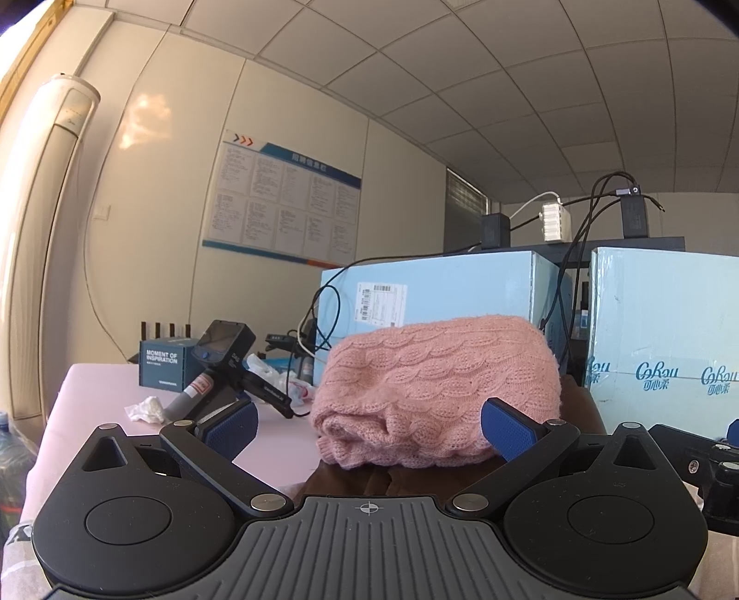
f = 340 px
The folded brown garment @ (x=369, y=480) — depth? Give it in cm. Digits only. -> 24
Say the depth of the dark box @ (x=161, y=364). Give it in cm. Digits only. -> 59
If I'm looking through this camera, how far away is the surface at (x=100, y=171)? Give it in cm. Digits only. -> 133
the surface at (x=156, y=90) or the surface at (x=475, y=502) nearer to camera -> surface at (x=475, y=502)
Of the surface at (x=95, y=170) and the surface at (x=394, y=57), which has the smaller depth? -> surface at (x=95, y=170)
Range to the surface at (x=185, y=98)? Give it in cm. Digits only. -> 160
